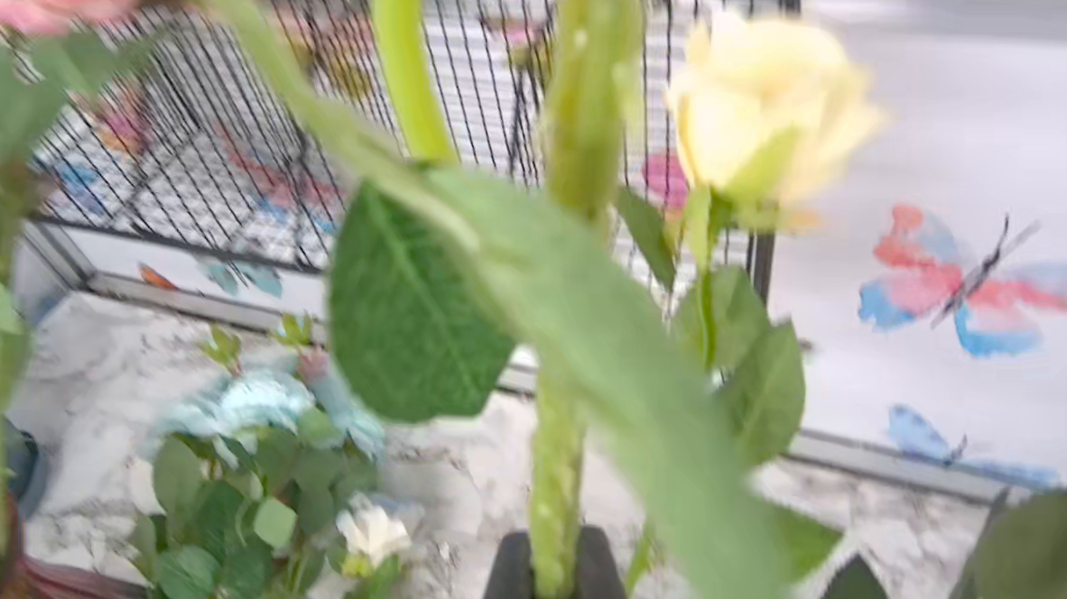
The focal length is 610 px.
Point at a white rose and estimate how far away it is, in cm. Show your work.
Pixel: (768, 90)
Opposite edges: (678, 73), (856, 147)
Apparent size = sqrt((856 - 678)^2 + (147 - 73)^2) = 193 px
Physical size ≈ 5.7 cm
Distance from the camera = focal length * physical size / apparent size = 610 * 5.7 / 193 = 18.0 cm
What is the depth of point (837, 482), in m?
0.51
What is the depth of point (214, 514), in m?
0.43
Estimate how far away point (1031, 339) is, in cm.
41.1
